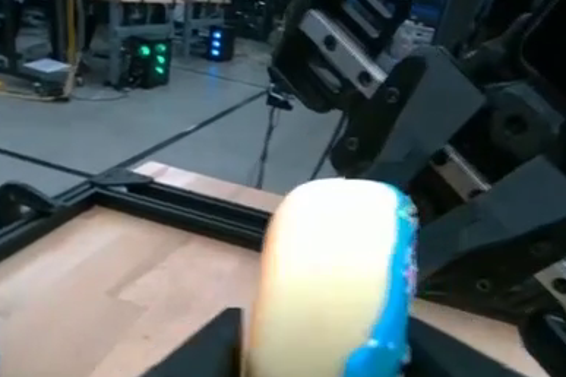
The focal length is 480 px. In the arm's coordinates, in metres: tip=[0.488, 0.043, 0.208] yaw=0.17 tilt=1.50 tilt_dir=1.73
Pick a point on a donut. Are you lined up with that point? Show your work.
Donut: pixel (328, 325)
Going straight down, the gripper lands at: (309, 324)
Offset right in the image ≈ -0.002 m
Offset up in the image ≈ -0.025 m
Image right, in the arm's axes = (cos(yaw), sin(yaw)) = (cos(0.17), sin(0.17)) = (0.986, 0.169)
Image up, in the arm's axes = (-sin(yaw), cos(yaw)) = (-0.169, 0.986)
Move = offset right × image right + offset up × image up = -0.002 × (0.986, 0.169) + (-0.025) × (-0.169, 0.986) = (0.002, -0.025) m
New position = tip + move = (0.488, 0.043) + (0.002, -0.025) = (0.490, 0.018) m
Length of the move = √(0.002² + (-0.025)²) = 0.025 m
Lined up (within 0.02 m)? 0.025 ≥ 0.02, so no
